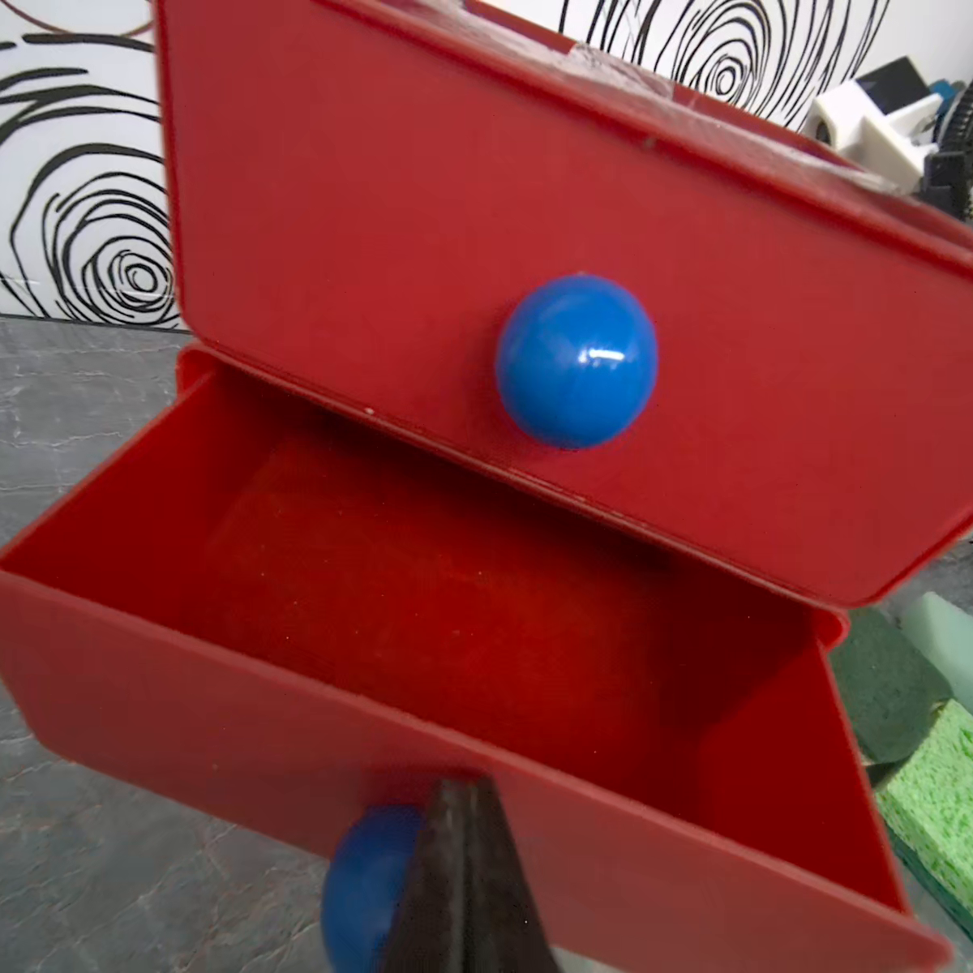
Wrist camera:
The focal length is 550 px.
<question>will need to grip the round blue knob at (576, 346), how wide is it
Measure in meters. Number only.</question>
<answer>0.028</answer>
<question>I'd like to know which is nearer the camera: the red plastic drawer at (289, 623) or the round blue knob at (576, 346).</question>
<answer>round blue knob</answer>
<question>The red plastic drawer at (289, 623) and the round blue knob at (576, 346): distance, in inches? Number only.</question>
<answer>4.6</answer>
